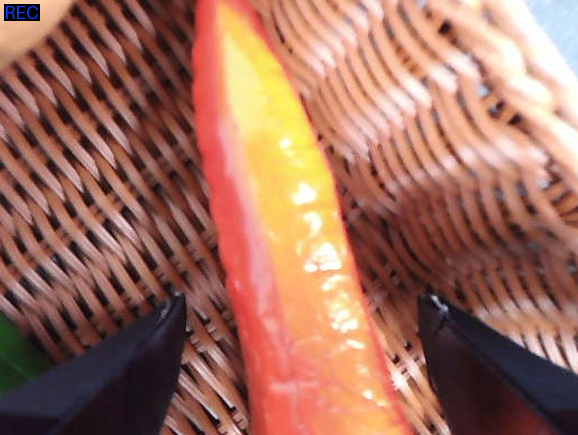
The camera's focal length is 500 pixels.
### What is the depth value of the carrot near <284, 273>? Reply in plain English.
The camera is 11.1cm from the carrot near <284, 273>.

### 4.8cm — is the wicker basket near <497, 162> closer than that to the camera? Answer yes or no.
no

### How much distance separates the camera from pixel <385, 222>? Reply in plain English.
It's roughly 14.2cm from the lens.

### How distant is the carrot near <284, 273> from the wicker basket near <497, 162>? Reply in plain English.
My estimate is 5.1cm.

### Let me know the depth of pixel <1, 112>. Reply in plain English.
Roughly 14.0cm from the viewpoint.

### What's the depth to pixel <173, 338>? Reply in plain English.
I'd say 10.0cm.

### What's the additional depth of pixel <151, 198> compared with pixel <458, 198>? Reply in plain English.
I'd say 2.5cm.

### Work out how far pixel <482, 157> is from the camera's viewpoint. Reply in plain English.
About 10.6cm.

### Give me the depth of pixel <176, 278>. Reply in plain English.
Depth: 14.4cm.

